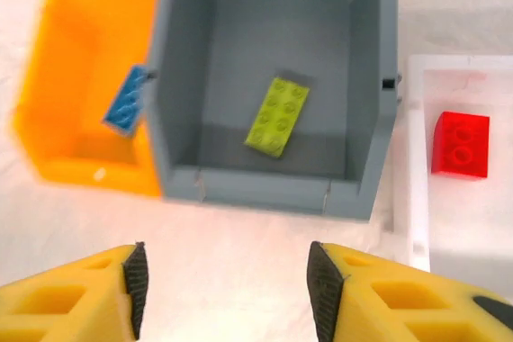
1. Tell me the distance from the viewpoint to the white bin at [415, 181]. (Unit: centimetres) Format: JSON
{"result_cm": 21.6}
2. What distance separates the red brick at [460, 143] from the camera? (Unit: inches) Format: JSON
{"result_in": 10.5}
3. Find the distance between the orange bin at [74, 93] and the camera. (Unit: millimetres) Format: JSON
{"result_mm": 343}
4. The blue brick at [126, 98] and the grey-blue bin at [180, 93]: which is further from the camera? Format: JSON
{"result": "blue brick"}
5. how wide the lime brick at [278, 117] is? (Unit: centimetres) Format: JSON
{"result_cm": 3.2}
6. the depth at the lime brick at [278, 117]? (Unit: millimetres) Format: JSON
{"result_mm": 297}
